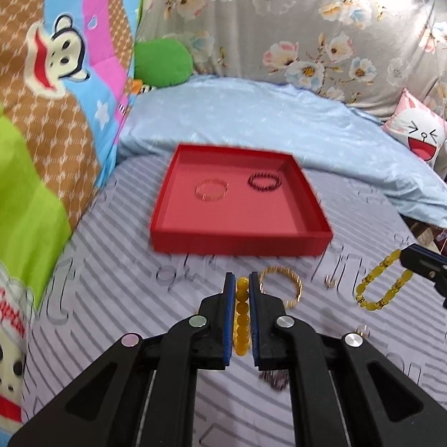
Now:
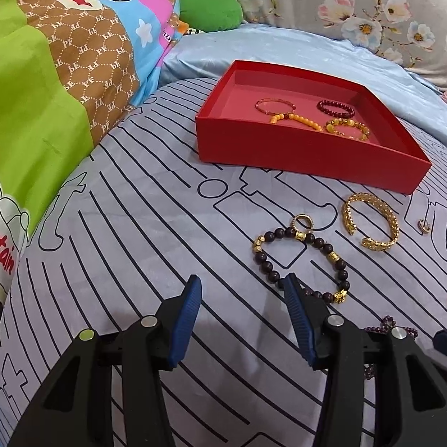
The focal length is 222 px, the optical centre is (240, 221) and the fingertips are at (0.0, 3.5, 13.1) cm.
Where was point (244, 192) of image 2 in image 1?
[188, 275]
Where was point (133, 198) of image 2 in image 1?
[113, 284]
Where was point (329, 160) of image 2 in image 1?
[248, 245]
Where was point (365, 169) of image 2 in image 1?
[278, 247]
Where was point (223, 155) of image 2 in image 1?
[171, 249]
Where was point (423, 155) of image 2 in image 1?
[328, 227]
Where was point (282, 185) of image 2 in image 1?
[213, 267]
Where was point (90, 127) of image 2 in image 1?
[67, 217]
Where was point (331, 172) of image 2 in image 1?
[251, 252]
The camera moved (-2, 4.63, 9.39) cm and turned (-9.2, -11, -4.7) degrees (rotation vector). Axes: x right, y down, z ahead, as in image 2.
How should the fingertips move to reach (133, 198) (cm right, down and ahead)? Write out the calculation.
Same point in image 1: (113, 284)
Lens distortion: too large to triangulate
Depth by eye ~ 17.8 cm
Right of the camera ~ -9.4 cm
Down from the camera ~ -2.0 cm
From the fingertips = (right, down, depth) - fingertips = (-9.4, -2.0, 17.8) - (0.0, 3.5, 13.1) = (-9.4, -5.5, 4.7) cm
Would the fingertips close on that exact spot? no
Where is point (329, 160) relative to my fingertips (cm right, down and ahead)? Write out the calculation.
Same point in image 1: (248, 245)
Lens distortion: too large to triangulate
Depth by eye ~ 18.8 cm
Right of the camera ~ 8.1 cm
Down from the camera ~ -5.6 cm
From the fingertips = (right, down, depth) - fingertips = (8.1, -5.6, 18.8) - (0.0, 3.5, 13.1) = (8.1, -9.1, 5.7) cm
Would the fingertips close on that exact spot? no
